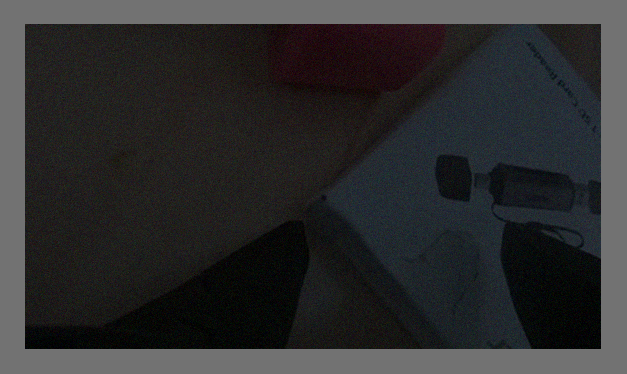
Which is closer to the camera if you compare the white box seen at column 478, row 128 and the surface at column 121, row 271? The surface at column 121, row 271 is closer.
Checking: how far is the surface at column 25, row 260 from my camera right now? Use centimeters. Its depth is about 8.4 cm.
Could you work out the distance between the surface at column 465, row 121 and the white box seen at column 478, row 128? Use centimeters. 0.5 cm or so.
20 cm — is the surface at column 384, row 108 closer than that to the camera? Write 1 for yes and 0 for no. 1
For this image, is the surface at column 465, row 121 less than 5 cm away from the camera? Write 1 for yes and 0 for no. 0
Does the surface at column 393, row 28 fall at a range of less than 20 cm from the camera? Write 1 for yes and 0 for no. 1
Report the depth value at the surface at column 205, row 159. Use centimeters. 9.9 cm from the camera.
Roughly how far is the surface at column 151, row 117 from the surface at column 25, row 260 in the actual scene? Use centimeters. That's roughly 3.5 cm.
